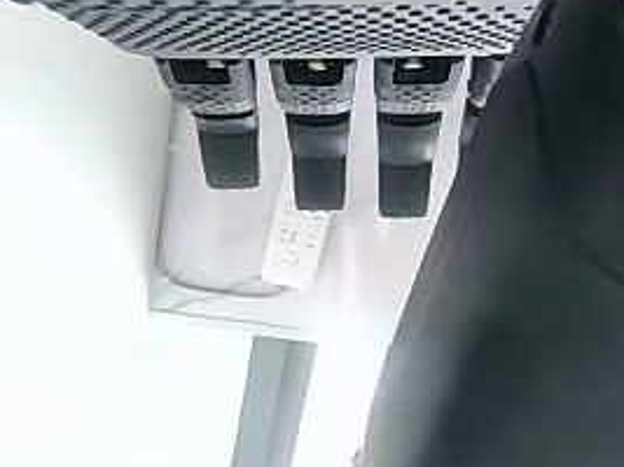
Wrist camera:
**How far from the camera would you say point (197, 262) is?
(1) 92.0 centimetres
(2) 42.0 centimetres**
1

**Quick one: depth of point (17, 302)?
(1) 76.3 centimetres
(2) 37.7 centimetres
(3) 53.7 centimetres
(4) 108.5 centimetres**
2

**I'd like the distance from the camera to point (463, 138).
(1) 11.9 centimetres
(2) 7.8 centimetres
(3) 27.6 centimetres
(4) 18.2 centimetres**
4

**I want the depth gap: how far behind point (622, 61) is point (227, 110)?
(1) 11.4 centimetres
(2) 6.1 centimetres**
1

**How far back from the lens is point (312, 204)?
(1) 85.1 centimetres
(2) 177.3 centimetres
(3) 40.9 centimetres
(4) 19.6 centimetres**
4

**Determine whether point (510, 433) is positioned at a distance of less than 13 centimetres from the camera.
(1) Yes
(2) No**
1

